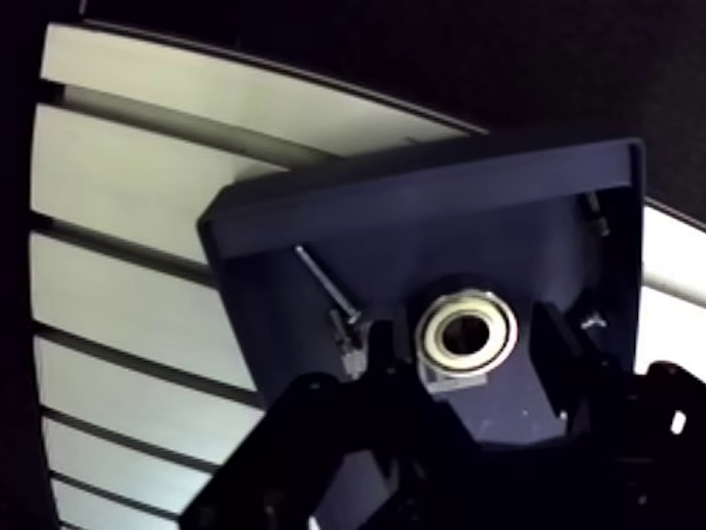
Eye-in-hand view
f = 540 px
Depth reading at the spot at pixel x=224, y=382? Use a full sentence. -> In camera coordinates, the spot at pixel x=224, y=382 has a depth of 20.8cm.
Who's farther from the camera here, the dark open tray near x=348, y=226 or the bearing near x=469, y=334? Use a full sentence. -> Comparing the bearing near x=469, y=334 and the dark open tray near x=348, y=226, the more distant object is the bearing.
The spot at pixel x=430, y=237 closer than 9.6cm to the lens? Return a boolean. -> False
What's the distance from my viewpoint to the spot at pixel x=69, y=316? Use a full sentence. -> Along the camera's viewing axis, the spot at pixel x=69, y=316 is 19.7cm out.
